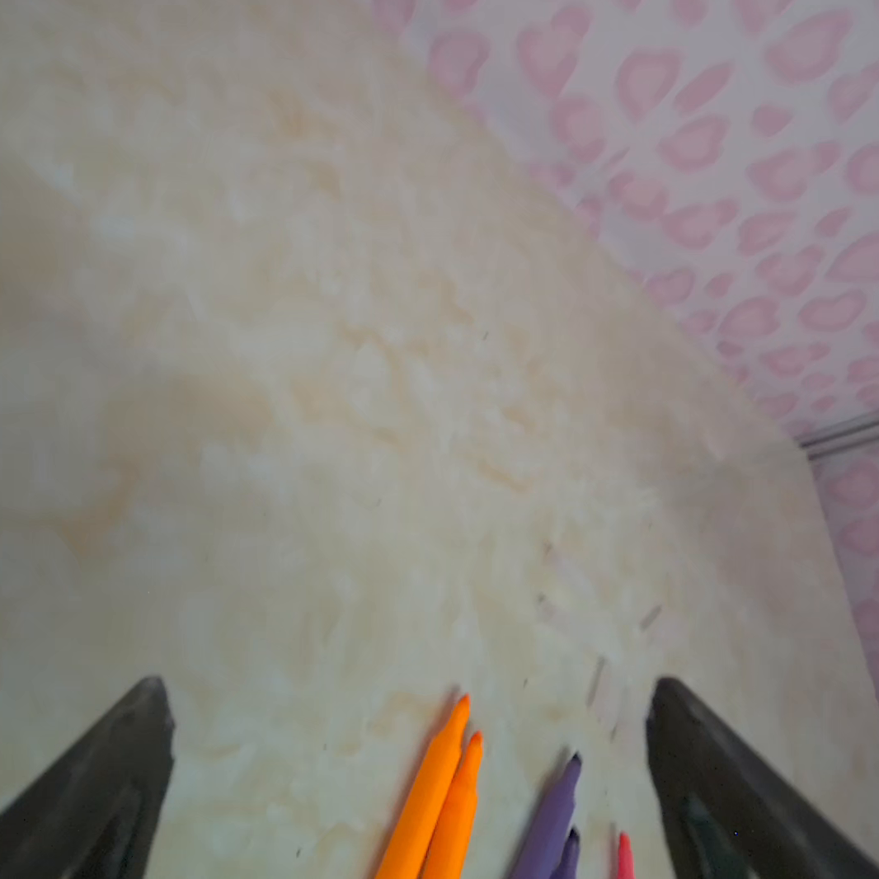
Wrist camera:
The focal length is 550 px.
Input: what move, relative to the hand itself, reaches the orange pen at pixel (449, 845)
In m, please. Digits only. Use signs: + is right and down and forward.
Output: (0.019, 0.187, 0.069)
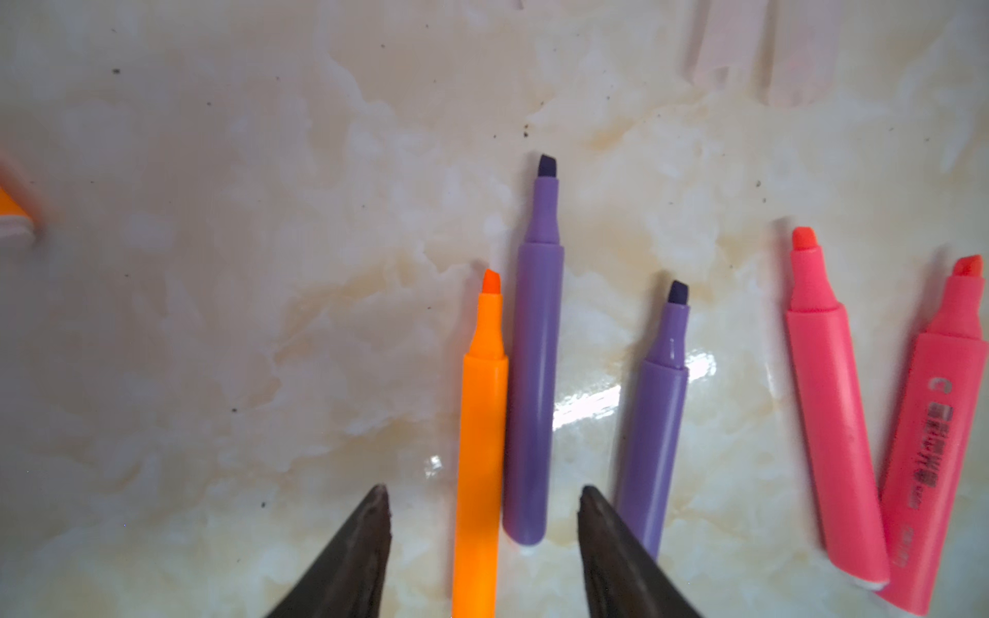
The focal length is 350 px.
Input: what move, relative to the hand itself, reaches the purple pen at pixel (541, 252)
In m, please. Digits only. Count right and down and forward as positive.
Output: (0.018, -0.054, 0.041)
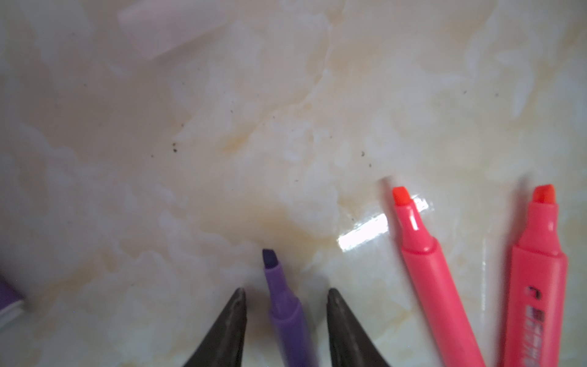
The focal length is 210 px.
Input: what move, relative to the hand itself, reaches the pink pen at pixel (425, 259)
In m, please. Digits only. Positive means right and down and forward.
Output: (0.055, -0.025, -0.002)
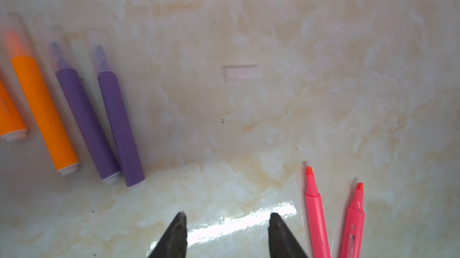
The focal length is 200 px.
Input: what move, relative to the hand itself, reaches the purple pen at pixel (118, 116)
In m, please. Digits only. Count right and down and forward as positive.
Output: (-0.093, -0.006, 0.088)
